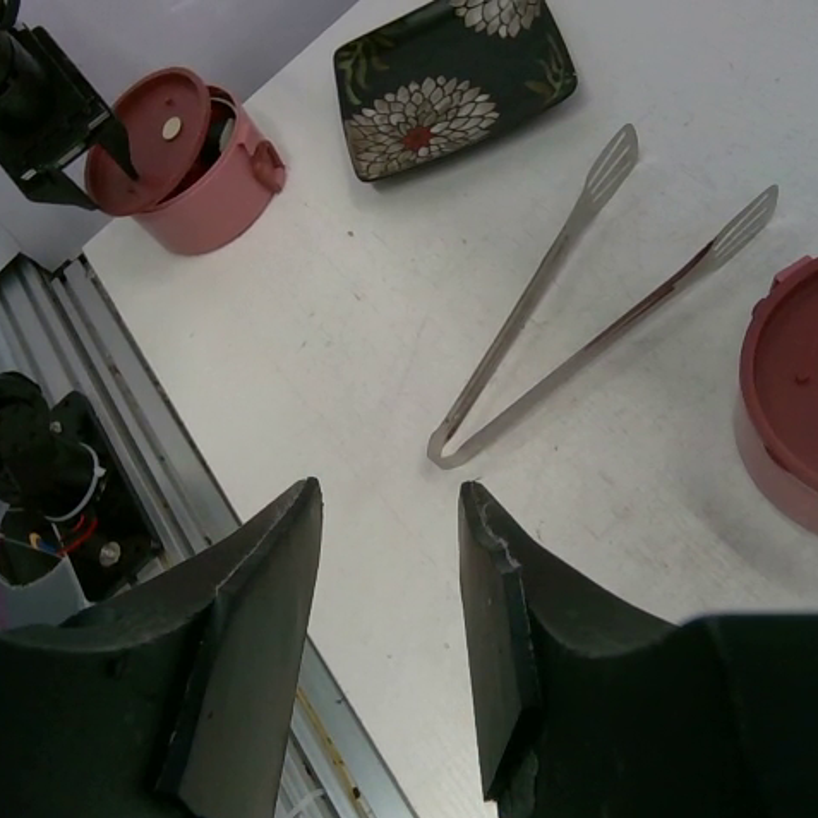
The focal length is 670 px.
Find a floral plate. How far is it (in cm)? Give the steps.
Pixel: (457, 72)
Endpoints: (343, 117), (558, 31)
Size in pixels = sqrt((558 - 343)^2 + (117 - 31)^2) = 232 px
True size ≈ 19.6 cm
Depth = focal length * true size / size in pixels = 670 * 19.6 / 232 = 56.6 cm
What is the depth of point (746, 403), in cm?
32.9
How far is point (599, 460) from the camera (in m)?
0.42
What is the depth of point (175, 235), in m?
0.59
